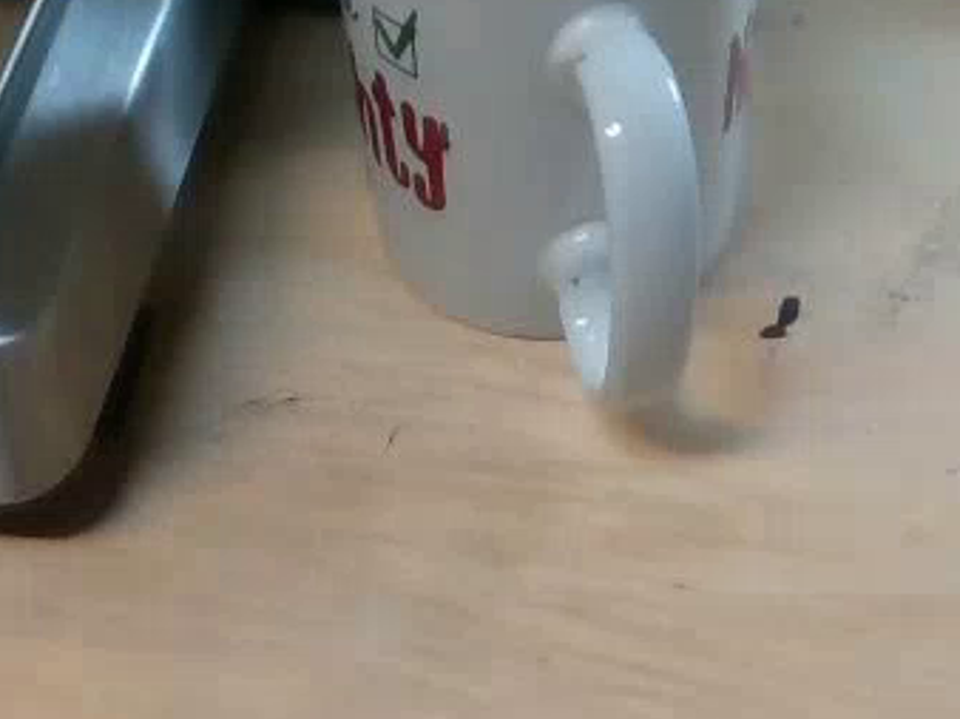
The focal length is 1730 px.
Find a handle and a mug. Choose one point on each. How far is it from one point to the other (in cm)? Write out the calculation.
Handle: at (623, 271), depth: about 30.0 cm
Mug: at (549, 21), depth: about 30.1 cm
Gap across the image: about 4.5 cm
Depth gap = 30.1 - 30.0 = 0.1 cm
Straight-line distance = sqrt(gap across the image^2 + depth gap^2) = sqrt(4.5^2 + 0.1^2) = 4.5 cm
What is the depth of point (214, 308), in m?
0.384
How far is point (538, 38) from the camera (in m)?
0.304
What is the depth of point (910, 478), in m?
0.343
